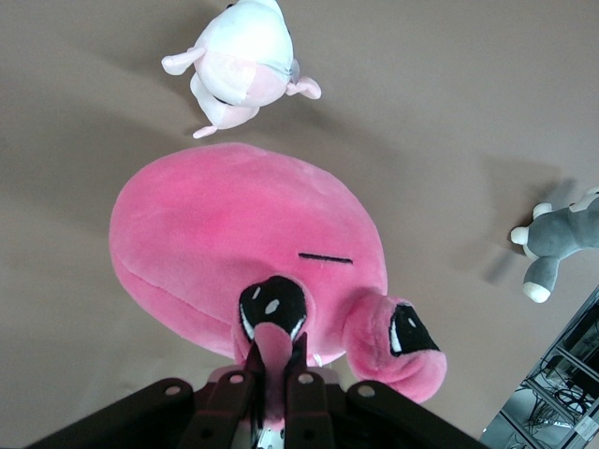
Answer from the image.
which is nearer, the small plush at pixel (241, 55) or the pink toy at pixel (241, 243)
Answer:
That would be the pink toy.
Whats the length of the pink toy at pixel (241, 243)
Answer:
18.0cm, roughly.
